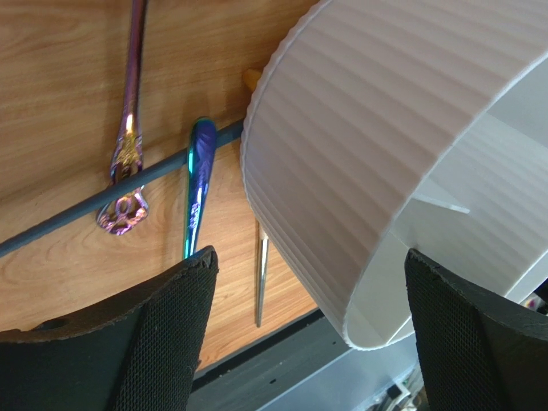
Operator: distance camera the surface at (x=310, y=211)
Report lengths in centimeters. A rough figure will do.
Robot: 12 centimeters
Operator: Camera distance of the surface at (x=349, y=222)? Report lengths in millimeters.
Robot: 103 millimeters
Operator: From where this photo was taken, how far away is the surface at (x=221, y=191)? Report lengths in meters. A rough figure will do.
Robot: 0.19 meters
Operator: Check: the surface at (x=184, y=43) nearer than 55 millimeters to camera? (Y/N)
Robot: N
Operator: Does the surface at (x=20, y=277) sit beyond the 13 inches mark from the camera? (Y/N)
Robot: N
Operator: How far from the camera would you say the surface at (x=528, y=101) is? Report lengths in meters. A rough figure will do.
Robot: 0.16 meters
